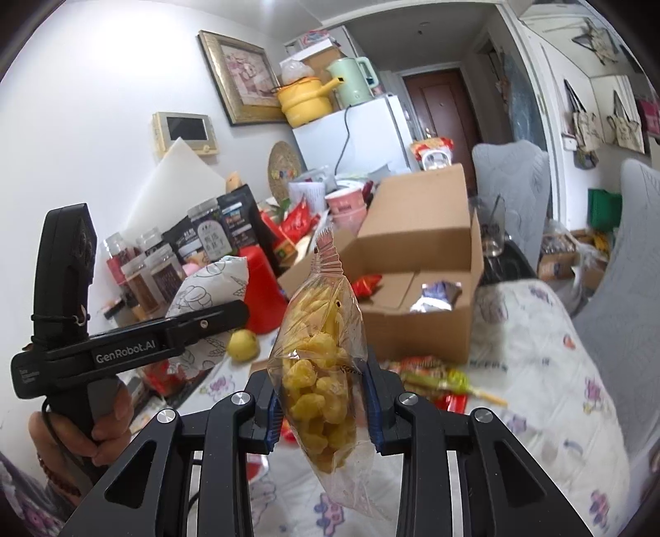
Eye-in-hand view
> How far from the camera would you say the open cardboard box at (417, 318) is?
250mm.
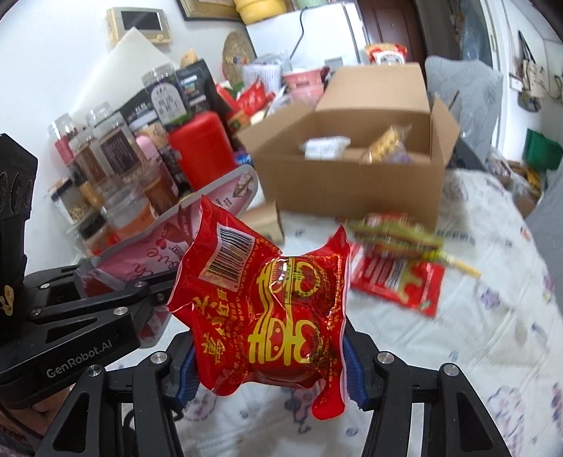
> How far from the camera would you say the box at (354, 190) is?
249mm.
